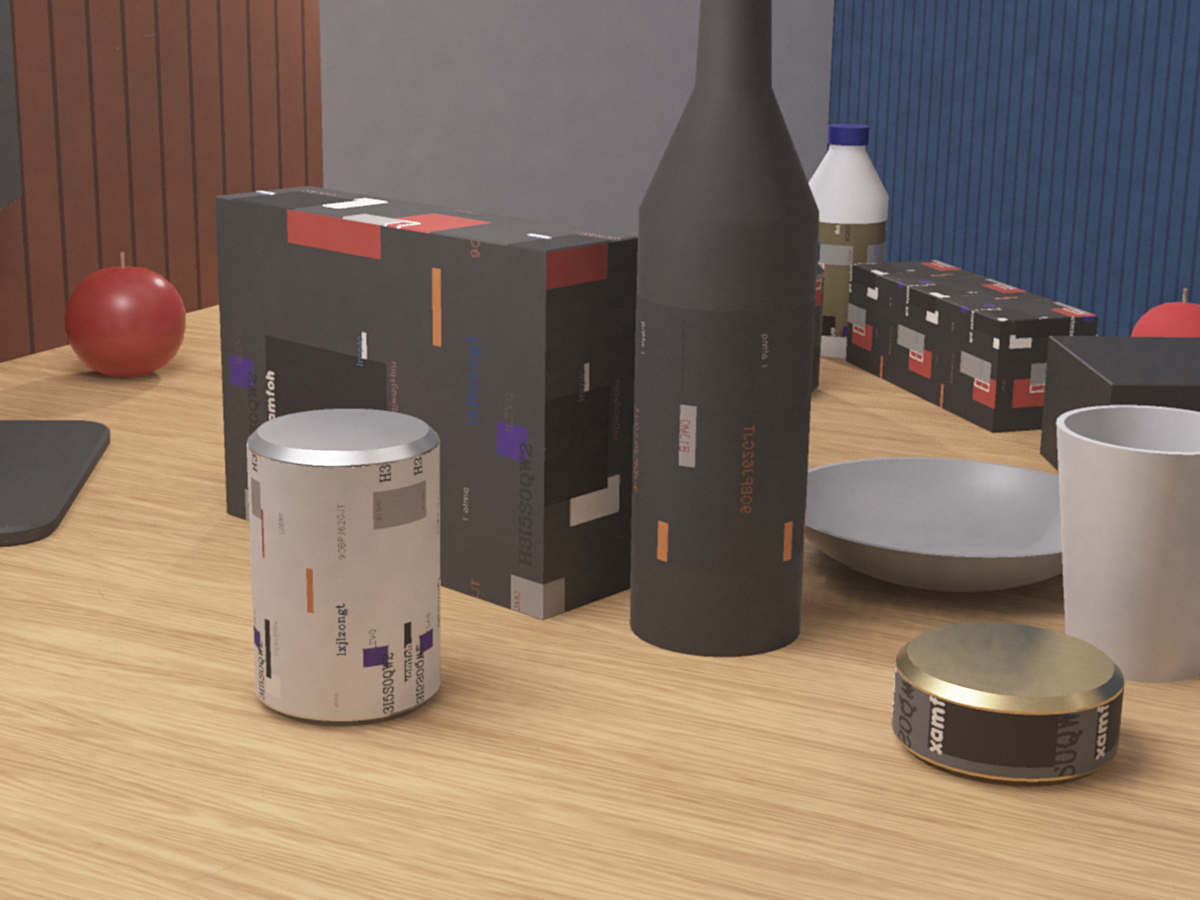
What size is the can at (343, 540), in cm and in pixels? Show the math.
Real span ≈ 12.5 cm
Edges: (343, 409), (345, 725)
Span in pixels = √((345 - 343)² + (725 - 409)²) = 316 px
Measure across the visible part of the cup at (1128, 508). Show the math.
Real span ≈ 12.1 cm
Edges: (1128, 405), (1128, 680)
Span in pixels = 680 - 405 = 275 px
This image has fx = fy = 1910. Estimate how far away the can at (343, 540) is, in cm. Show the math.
Distance = focal length × real span / span in pixels = 1910 × 12.5 / 316 = 75.6 cm
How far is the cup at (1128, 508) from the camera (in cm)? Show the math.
Distance = focal length × real span / span in pixels = 1910 × 12.1 / 275 = 84.0 cm
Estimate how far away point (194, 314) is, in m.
1.512
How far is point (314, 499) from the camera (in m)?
0.708
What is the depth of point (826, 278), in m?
1.385
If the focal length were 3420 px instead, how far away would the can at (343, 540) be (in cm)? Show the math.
Distance = focal length × real span / span in pixels = 3420 × 12.5 / 316 = 135.3 cm
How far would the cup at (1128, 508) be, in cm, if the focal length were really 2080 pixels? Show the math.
Distance = focal length × real span / span in pixels = 2080 × 12.1 / 275 = 91.5 cm
